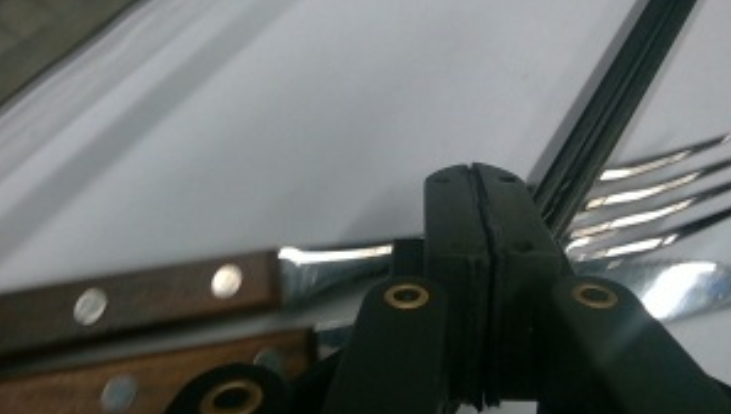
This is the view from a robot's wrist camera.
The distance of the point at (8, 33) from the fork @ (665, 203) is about 6 in.
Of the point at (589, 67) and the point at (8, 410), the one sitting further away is the point at (589, 67).
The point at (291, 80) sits 6 in from the camera.
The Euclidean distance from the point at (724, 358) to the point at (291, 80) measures 5 in.
